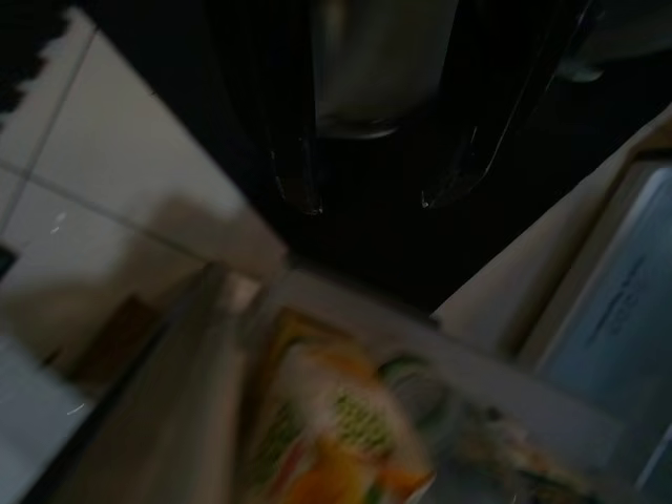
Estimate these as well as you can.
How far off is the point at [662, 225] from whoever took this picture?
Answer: Estimated at 60.6 centimeters.
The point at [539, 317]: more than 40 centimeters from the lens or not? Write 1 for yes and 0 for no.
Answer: 1
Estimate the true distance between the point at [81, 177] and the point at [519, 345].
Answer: Best guess: 74.8 centimeters.
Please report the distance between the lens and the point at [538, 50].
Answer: Looks like 6.2 centimeters.
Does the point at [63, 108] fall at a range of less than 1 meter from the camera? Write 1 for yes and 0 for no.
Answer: 1
